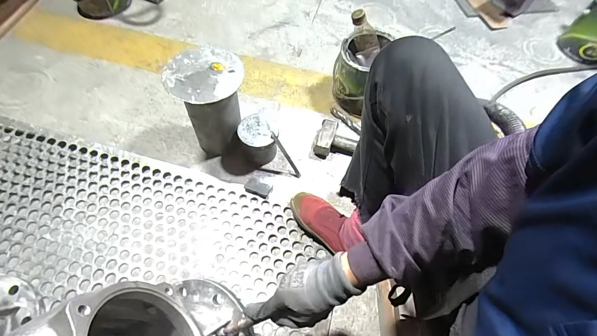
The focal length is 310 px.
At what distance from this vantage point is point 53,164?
70.9 cm

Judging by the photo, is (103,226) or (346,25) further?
(346,25)

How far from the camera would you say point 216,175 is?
72.0cm

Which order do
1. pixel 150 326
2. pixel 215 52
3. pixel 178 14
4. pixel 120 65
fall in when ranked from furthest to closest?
pixel 178 14 → pixel 120 65 → pixel 215 52 → pixel 150 326

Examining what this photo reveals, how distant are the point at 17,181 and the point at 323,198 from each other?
683 millimetres

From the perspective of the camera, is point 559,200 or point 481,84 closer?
point 559,200

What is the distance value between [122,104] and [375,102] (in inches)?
27.56

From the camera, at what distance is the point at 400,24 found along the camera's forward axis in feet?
3.369

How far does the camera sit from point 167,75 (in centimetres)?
58.9

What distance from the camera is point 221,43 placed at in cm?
96.7

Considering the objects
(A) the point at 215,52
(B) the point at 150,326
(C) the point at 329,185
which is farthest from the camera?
(C) the point at 329,185

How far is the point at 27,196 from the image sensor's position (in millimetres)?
669

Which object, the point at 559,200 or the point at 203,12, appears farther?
the point at 203,12

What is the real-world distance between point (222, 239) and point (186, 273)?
9.5cm

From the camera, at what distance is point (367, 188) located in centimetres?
51.3

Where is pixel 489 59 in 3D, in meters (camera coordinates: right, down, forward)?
(0.593, -0.336, 0.954)

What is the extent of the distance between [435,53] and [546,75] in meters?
0.749

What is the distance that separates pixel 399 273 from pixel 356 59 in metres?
0.586

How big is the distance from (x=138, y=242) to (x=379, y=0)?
1025mm

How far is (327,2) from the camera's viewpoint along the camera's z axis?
1023 mm

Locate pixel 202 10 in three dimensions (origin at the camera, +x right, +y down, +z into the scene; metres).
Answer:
(-0.322, -0.526, 1.031)

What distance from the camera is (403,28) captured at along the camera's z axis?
102.6 centimetres

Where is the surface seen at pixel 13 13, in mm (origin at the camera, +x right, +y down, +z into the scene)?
(-859, -466, 929)
